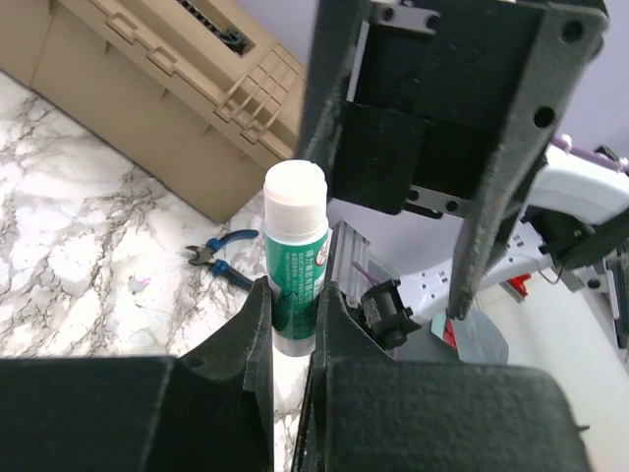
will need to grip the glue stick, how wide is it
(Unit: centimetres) 1.9 centimeters
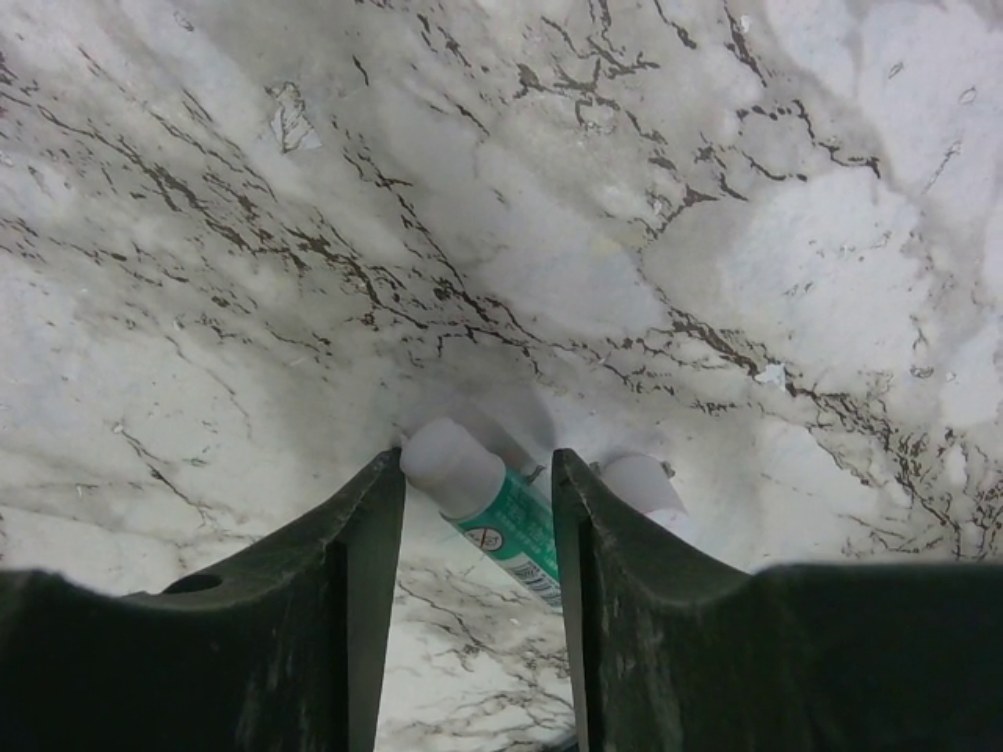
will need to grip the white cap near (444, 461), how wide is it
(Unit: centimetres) 1.6 centimeters
